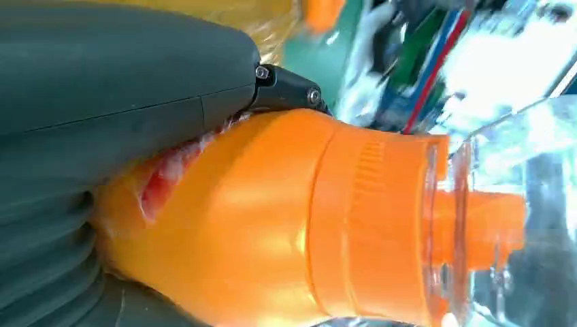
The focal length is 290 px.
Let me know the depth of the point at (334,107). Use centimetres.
The camera is 78.0 cm from the point at (334,107).
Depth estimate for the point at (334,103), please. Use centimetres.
The depth is 76.8 cm.
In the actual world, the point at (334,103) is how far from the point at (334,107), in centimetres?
Roughly 1.5 cm.
